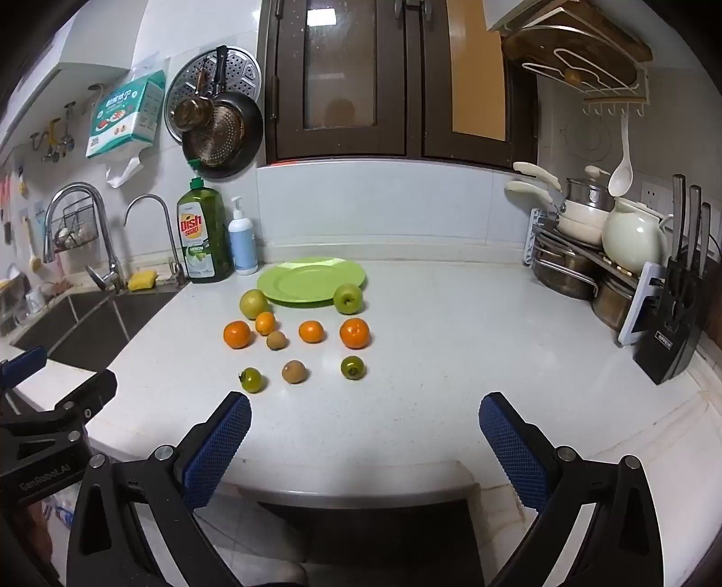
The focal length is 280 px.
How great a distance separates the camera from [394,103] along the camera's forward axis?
56.1cm

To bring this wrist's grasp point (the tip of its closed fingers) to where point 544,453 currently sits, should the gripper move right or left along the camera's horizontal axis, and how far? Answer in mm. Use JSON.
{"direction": "right", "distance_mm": 54}

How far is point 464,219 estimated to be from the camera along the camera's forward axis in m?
0.656

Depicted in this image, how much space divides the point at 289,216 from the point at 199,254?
0.783ft

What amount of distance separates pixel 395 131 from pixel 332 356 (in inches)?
22.83

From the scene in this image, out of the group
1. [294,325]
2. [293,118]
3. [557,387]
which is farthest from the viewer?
[293,118]

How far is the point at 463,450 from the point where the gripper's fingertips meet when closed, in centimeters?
17.7

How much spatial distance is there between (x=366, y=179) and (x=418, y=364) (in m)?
0.458

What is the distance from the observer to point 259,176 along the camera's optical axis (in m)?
0.588

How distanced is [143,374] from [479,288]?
25.23 inches

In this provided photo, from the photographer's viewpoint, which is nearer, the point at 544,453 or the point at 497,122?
the point at 544,453

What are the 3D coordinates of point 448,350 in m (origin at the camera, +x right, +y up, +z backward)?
(0.119, -0.057, -0.378)

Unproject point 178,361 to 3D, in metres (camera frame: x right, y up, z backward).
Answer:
(-0.278, -0.077, -0.344)

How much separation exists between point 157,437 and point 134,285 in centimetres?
60.8

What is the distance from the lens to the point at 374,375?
1.104 feet

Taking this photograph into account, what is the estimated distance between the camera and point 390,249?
26.75 inches

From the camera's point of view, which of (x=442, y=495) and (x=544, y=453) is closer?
(x=544, y=453)

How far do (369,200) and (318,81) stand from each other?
369 millimetres

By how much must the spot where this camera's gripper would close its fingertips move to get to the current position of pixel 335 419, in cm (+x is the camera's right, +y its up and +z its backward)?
(-3.2, -7.8, -14.8)

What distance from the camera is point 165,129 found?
19.06 inches

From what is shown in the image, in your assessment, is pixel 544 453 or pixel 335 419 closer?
pixel 544 453

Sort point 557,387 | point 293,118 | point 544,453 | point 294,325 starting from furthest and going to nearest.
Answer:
1. point 293,118
2. point 294,325
3. point 557,387
4. point 544,453

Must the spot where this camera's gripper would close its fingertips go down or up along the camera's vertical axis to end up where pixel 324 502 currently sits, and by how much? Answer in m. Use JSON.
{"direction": "down", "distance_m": 0.133}

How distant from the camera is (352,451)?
0.794ft

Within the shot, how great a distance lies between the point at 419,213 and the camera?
649 mm

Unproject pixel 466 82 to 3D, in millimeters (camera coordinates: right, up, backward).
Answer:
(276, 617, -525)

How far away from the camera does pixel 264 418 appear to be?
0.272m
